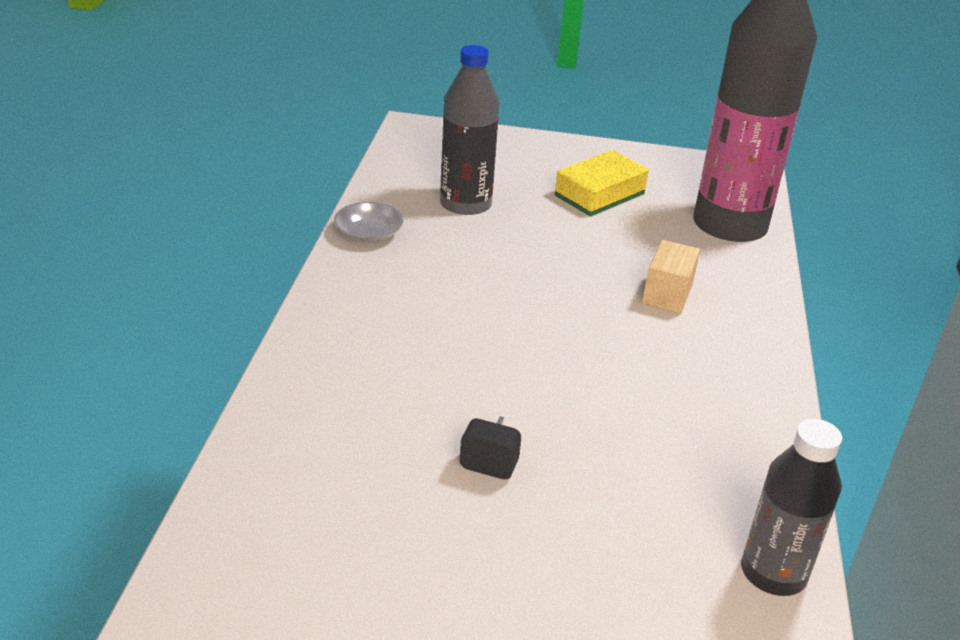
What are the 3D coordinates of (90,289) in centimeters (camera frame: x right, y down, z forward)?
(-88.8, -7.0, 242.9)

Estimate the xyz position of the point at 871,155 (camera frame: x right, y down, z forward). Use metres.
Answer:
(1.183, -0.497, 3.218)

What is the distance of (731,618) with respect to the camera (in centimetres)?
78.1

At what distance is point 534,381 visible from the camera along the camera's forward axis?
990 millimetres

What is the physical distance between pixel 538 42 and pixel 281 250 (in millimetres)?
1603

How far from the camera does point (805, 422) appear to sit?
0.75 meters

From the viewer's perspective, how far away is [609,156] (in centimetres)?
129.1

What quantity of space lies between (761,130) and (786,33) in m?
0.10

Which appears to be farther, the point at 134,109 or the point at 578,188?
the point at 134,109

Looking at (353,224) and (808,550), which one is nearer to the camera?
(808,550)

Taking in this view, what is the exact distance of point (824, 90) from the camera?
3.60 metres

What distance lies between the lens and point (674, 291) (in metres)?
1.08

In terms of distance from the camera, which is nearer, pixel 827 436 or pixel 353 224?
pixel 827 436

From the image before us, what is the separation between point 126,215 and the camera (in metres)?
2.69

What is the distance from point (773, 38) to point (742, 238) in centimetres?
23.4

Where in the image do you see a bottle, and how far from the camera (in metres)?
[469, 136], 1.168 metres

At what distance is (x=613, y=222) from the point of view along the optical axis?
1.23 metres

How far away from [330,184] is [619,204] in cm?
173.1

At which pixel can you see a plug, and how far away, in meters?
(490,448), 0.867 meters
